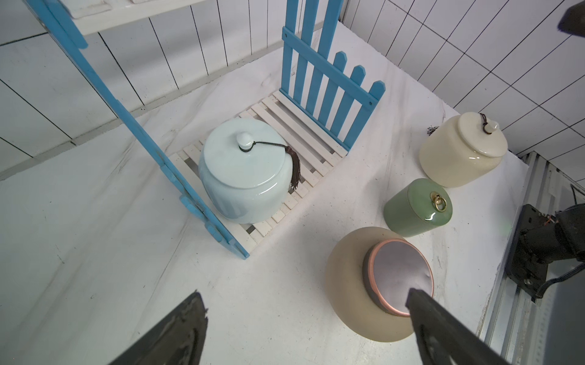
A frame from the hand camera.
Comparing the point at <396, 91> and the point at <58, 20>, the more distant object is the point at <396, 91>.
The point at <441, 211> appears at a camera distance of 32.0 centimeters.
The actual distance between the point at <295, 166> and the point at <76, 144> is close to 37.9 centimeters.
Seen from the camera, the point at <76, 144> lies at a depth of 34.9 centimeters.
In this image, the depth of the point at <263, 69> is roughly 50.2 centimeters.
The nearer to the camera, of the point at <427, 80> and the point at <295, 166>, is the point at <295, 166>.
